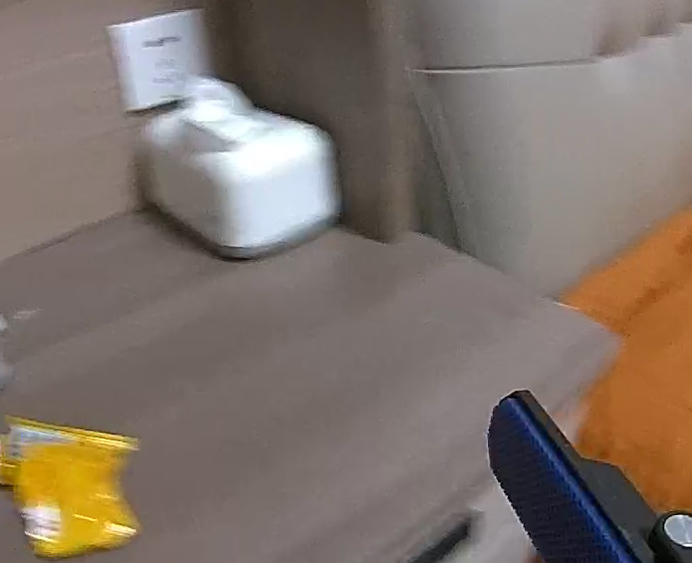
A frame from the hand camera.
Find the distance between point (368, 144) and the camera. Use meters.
0.479 m.
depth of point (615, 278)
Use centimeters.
77.4 cm.
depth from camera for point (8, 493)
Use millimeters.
293 mm.
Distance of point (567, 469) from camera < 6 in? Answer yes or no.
Yes.
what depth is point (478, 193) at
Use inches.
27.1 in.
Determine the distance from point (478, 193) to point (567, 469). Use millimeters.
621 mm.
